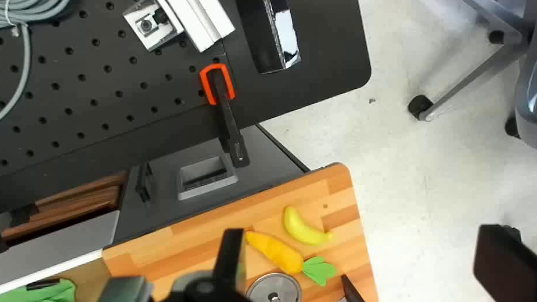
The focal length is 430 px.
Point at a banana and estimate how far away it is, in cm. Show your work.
Position in the image: (309, 236)
Edges: (283, 215), (323, 242)
Apparent size = √((323 - 283)² + (242 - 215)²) = 48 px
Actual size ≈ 8.1 cm
Depth = focal length × actual size / apparent size = 430 × 8.1 / 48 = 72.6 cm
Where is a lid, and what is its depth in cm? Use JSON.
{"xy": [276, 288], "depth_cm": 70.4}
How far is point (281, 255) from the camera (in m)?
0.661
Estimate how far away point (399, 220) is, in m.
1.428
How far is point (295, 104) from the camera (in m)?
0.492
